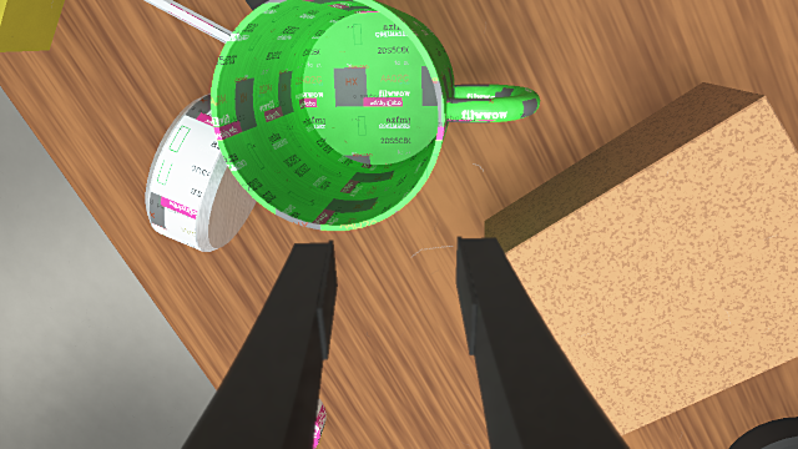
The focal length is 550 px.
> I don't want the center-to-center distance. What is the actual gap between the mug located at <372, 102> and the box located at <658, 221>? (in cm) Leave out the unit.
4.9
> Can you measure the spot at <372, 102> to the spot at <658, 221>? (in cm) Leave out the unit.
16.6
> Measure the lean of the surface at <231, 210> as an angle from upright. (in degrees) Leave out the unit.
0
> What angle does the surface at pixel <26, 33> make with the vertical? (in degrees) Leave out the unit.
0
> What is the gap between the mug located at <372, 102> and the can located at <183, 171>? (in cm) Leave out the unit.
1.1
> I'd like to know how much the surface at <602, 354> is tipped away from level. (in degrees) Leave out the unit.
0
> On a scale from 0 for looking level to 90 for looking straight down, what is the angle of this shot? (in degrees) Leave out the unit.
69
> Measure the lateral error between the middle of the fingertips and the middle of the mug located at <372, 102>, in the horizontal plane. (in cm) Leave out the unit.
4.6
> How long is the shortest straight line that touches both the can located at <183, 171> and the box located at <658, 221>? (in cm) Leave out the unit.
13.7
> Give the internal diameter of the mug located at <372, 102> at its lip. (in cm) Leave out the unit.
9.0
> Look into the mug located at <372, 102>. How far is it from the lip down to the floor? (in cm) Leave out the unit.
10.8
